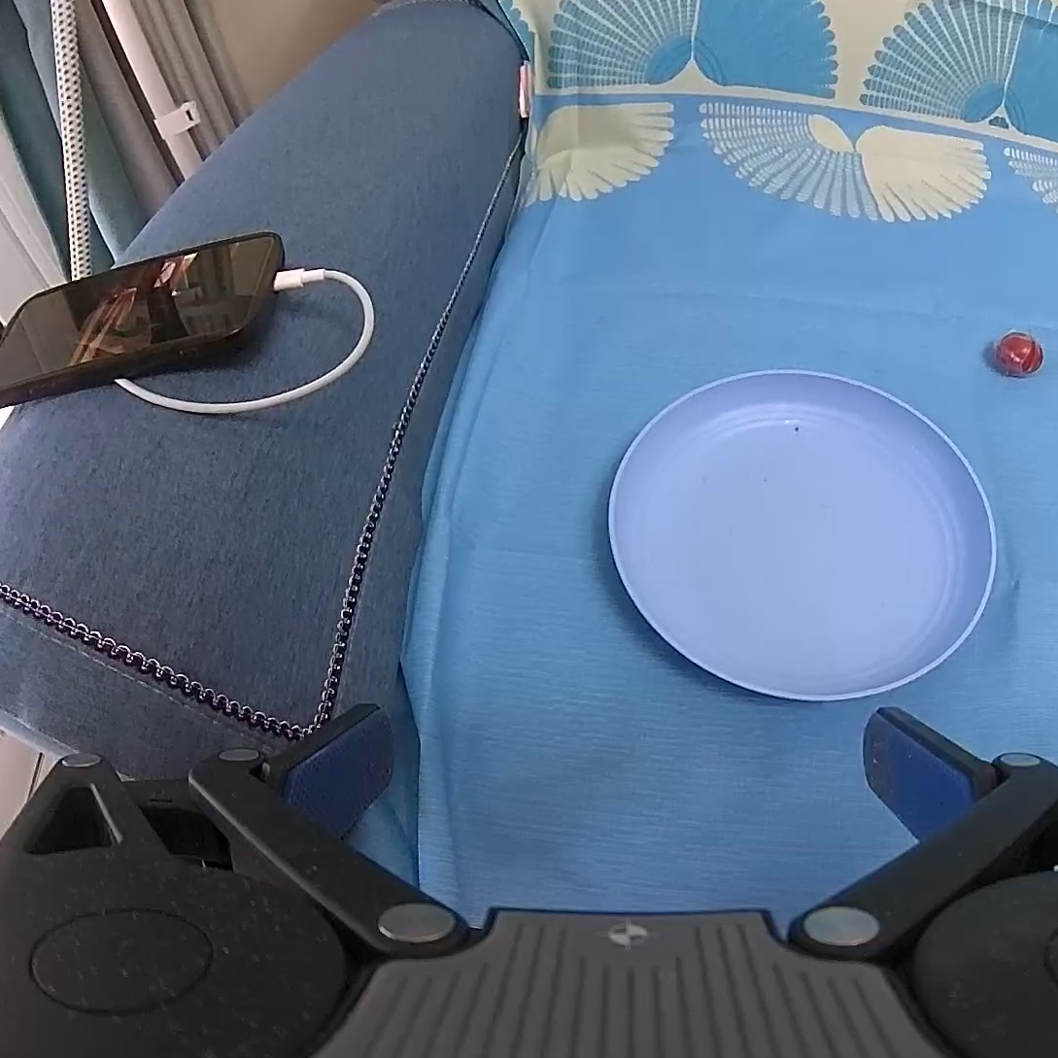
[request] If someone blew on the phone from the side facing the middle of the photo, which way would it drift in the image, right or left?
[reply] left
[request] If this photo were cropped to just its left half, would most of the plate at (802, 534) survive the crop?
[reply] no
